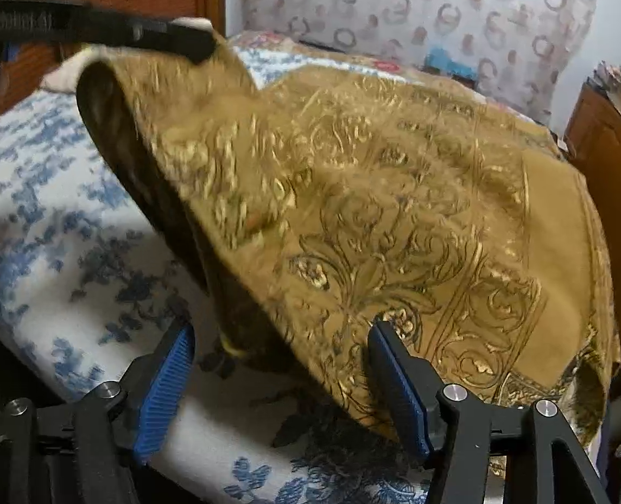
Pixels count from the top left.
Input: distance from camera to the cloth at [398, 204]? (in metres)
Output: 0.149
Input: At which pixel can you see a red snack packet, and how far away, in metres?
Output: red snack packet not visible
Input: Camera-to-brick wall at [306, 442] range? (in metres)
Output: not in frame
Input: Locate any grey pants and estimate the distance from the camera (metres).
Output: no grey pants in view
